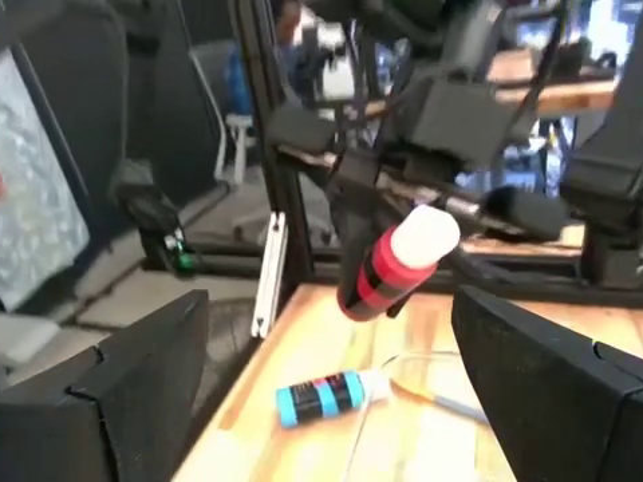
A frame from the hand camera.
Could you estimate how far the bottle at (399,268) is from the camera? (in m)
roughly 0.224 m

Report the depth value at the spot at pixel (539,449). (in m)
roughly 0.079 m

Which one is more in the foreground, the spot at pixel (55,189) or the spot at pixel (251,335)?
the spot at pixel (251,335)

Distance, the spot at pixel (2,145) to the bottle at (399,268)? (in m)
roughly 2.367 m

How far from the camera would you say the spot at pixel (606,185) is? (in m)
roughly 0.406 m

